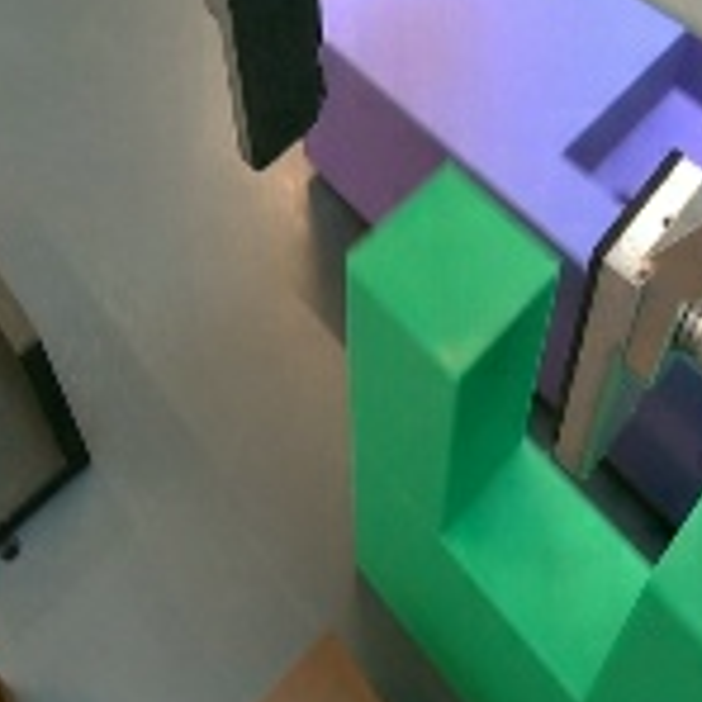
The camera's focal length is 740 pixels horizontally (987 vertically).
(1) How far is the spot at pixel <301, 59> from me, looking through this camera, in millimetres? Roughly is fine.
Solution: Approximately 145 mm.
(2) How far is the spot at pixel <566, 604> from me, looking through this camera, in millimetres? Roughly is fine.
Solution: Approximately 157 mm.
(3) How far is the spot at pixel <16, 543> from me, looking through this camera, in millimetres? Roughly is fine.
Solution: Approximately 229 mm.
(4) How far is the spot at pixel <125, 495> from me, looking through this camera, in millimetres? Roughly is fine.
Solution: Approximately 236 mm.
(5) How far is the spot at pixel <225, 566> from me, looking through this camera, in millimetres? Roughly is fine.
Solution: Approximately 223 mm.
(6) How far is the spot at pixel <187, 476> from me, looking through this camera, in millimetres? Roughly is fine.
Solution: Approximately 239 mm.
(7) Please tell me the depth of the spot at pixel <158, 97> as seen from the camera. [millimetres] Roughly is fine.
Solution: Approximately 328 mm.
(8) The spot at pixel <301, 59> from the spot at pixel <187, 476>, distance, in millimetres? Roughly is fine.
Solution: Approximately 126 mm.
